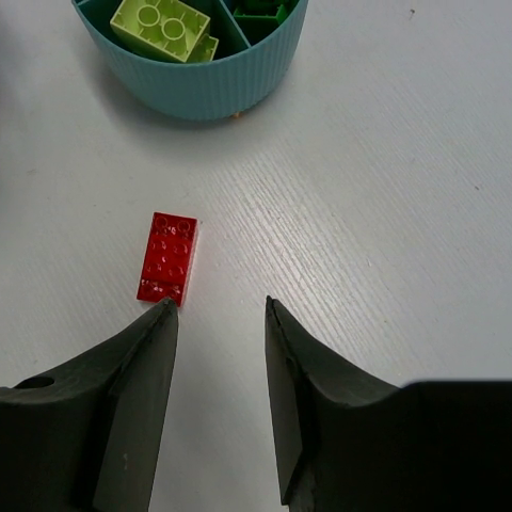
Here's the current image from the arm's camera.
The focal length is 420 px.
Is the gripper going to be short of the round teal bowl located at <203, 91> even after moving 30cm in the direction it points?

no

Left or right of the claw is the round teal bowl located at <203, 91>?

left

